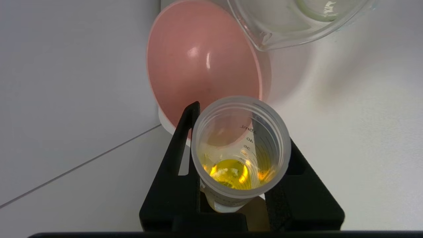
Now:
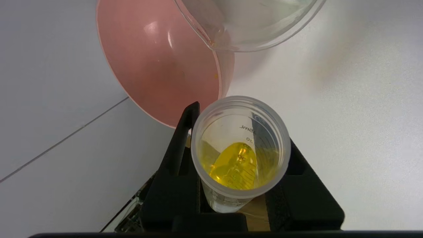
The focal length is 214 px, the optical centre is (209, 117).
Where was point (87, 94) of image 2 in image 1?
[122, 116]
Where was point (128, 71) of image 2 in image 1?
[166, 91]
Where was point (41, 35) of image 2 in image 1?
[96, 57]
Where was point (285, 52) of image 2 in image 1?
[322, 73]
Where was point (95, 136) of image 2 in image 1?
[122, 161]
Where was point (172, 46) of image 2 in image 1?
[208, 71]
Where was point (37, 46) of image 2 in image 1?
[91, 66]
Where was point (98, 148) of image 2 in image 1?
[122, 175]
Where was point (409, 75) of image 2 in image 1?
out of view
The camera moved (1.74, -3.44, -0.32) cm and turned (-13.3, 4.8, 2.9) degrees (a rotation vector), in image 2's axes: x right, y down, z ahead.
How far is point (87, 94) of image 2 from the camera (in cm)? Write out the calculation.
In image 1: (122, 116)
Lens distortion: small
Without the rotation = (122, 116) rotated by (13.3, -4.8, -2.9) degrees = (96, 70)
Parallax in y = 70 - 94 = -24 px
Pixels from centre = 70 - 117 = -47 px
Depth = (focal length * move down - pixels from centre * move ahead) / parallax = (214 * (-3.44) - (-47) * (-0.32)) / (-24) = (-736.16 - 15.04) / (-24) = -751.2 / (-24) = 31.3 cm
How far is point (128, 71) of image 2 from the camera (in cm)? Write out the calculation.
In image 1: (166, 91)
Lens distortion: small
Without the rotation = (166, 91) rotated by (13.3, -4.8, -2.9) degrees = (141, 40)
Parallax in y = 40 - 71 = -31 px
Pixels from centre = 40 - 117 = -77 px
Depth = (focal length * move down - pixels from centre * move ahead) / parallax = (214 * (-3.44) - (-77) * (-0.32)) / (-31) = (-736.16 - 24.64) / (-31) = -760.8 / (-31) = 24.5 cm
